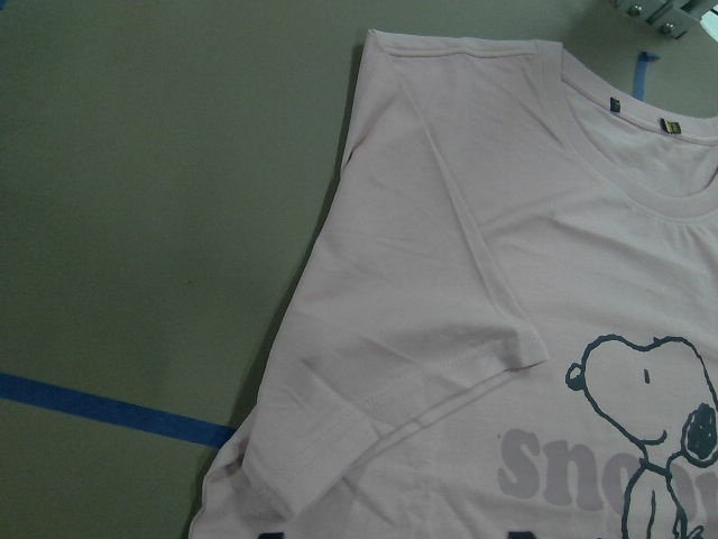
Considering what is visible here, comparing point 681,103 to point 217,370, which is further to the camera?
point 681,103

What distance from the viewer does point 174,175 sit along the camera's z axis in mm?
267

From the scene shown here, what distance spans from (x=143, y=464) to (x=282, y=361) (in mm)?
75

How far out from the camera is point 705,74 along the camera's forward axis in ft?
1.41

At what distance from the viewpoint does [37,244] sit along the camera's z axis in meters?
0.24

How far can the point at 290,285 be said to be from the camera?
271 mm

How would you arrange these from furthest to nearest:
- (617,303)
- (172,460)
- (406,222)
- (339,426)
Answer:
1. (617,303)
2. (406,222)
3. (339,426)
4. (172,460)

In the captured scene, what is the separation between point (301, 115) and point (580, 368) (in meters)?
0.22

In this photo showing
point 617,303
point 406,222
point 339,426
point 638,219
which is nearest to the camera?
point 339,426

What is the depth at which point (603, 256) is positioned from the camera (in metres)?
0.34

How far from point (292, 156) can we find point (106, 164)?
0.310 feet

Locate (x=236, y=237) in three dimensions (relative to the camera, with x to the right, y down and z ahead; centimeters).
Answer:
(-6.4, -1.8, 26.9)

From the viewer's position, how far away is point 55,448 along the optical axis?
0.22 metres

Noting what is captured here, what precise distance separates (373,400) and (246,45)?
21.1 centimetres

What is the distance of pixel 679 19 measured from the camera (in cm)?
40.6

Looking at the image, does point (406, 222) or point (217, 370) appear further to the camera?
point (406, 222)

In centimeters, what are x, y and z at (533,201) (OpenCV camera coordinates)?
(11.2, -4.6, 33.6)

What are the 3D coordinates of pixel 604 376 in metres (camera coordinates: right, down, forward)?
(0.149, 0.064, 0.318)

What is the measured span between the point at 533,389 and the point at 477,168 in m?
0.14

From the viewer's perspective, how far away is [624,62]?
1.316 ft

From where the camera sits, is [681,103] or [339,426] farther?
[681,103]

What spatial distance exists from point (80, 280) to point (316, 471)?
139 mm

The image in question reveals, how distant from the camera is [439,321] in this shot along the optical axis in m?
0.29
